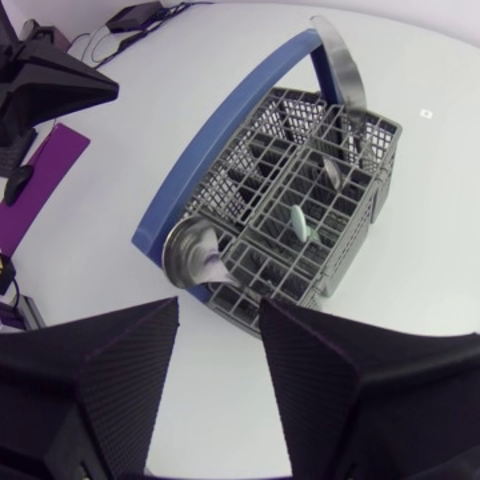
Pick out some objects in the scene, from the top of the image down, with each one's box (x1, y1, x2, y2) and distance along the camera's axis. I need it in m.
- black power adapter: [105, 1, 165, 33], 0.807 m
- black computer mouse: [4, 165, 33, 205], 0.656 m

